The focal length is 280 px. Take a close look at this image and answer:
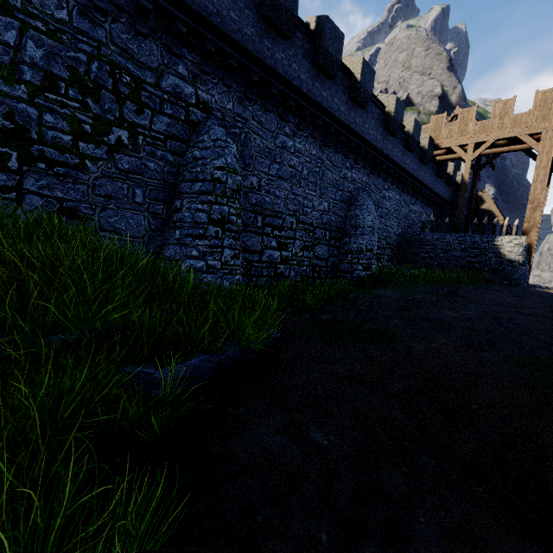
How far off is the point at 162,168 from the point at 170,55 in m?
3.38

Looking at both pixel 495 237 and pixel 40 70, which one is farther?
pixel 495 237

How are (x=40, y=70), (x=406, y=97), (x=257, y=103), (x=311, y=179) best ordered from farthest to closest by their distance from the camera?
1. (x=406, y=97)
2. (x=311, y=179)
3. (x=257, y=103)
4. (x=40, y=70)

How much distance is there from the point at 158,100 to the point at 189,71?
1582 millimetres

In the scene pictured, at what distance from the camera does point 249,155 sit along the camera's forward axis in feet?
36.1

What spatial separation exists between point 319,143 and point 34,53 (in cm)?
1077

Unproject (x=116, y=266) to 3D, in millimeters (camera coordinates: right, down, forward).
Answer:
(-2267, -141, 3910)

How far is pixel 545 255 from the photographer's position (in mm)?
56344

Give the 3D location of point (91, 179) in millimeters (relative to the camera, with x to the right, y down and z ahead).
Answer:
(-5077, -2663, 7574)

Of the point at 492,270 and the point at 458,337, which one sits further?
the point at 492,270

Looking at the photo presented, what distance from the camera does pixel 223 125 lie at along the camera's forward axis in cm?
1005

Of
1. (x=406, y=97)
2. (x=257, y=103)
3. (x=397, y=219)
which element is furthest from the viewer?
(x=406, y=97)

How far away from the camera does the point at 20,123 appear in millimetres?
6477

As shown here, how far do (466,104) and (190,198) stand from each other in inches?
3810

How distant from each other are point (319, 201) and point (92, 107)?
33.1 feet

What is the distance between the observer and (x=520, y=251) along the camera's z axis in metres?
17.2

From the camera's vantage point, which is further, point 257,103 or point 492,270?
point 492,270

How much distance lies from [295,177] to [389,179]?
383 inches

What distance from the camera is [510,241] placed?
57.6 ft

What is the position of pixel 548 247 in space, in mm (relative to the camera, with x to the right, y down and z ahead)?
(54761, -5833, 55719)

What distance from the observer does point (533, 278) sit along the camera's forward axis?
51469mm

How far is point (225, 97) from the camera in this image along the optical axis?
9.95m

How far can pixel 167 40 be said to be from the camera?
27.4ft
